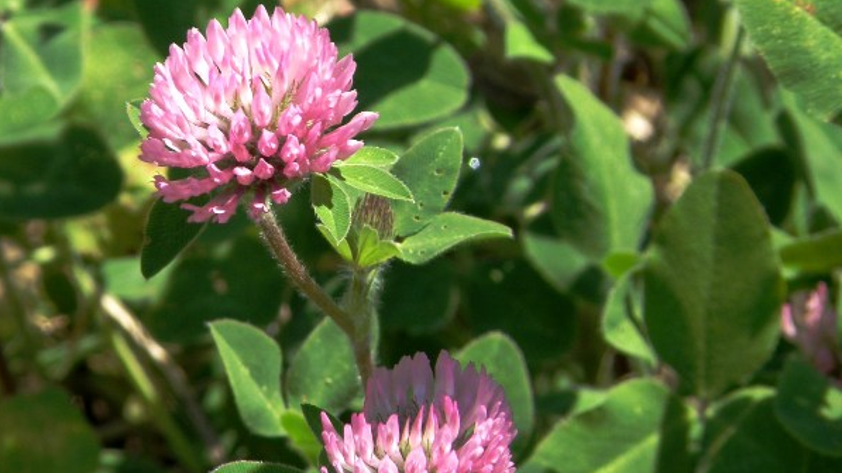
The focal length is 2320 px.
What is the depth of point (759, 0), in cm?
29.6
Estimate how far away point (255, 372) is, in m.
0.30
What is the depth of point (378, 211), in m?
0.27
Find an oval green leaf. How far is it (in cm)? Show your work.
Pixel: (712, 284)
Edges: (710, 397), (718, 171)
Size in pixels = √((718 - 710)² + (397 - 171)²) = 226 px
Actual size ≈ 3.1 cm
Distance from the camera = focal length × actual size / size in pixels = 2320 × 3.1 / 226 = 31.8 cm
